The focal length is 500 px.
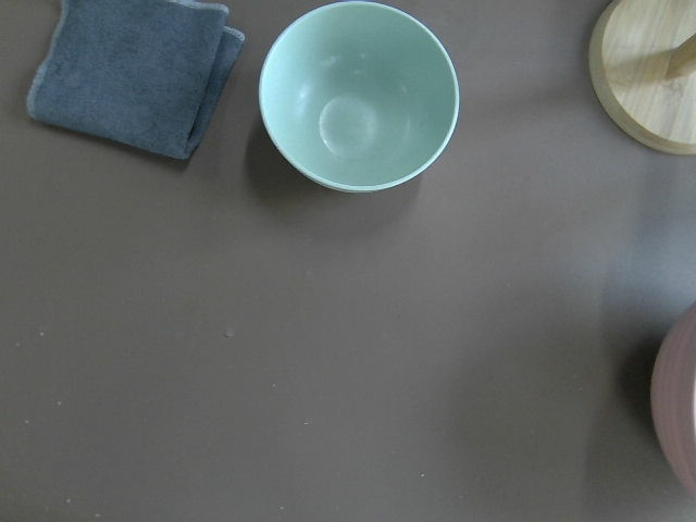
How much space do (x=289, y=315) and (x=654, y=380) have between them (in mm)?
253

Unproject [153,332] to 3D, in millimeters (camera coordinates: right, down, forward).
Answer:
(-140, 52, 361)

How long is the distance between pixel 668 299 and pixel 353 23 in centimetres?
31.8

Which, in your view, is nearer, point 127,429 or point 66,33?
point 127,429

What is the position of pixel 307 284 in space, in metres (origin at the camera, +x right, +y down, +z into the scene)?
(-0.031, 0.019, 0.374)

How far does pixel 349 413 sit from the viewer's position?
1.190ft

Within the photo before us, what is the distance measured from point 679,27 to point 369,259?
325 mm

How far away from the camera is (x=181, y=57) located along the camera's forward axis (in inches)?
15.06

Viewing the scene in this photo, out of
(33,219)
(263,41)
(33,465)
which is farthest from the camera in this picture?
(263,41)

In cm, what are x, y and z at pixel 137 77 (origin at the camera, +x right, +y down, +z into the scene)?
(-15.9, -13.7, 37.8)

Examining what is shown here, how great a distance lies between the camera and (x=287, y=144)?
346 millimetres

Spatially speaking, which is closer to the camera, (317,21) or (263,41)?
(317,21)

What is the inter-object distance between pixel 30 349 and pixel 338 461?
231mm

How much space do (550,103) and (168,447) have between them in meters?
0.392

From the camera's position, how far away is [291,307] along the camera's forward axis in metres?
0.370

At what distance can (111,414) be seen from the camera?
0.351 meters

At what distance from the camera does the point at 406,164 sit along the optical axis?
35.6 cm

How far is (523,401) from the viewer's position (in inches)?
14.67

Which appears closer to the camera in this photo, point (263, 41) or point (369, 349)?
point (369, 349)

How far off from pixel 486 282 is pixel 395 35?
0.631 ft

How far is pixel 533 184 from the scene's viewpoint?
15.65 inches

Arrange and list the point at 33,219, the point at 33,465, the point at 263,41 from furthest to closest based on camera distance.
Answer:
the point at 263,41
the point at 33,219
the point at 33,465

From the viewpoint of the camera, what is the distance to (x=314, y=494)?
1.159ft
